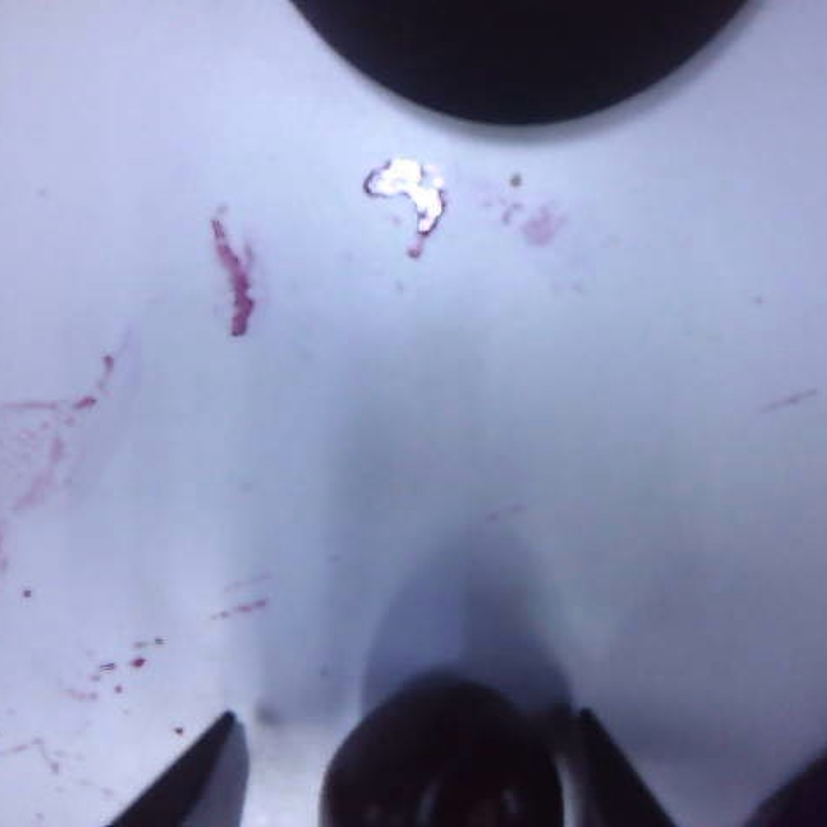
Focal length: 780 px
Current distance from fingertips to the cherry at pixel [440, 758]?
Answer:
0.009 meters
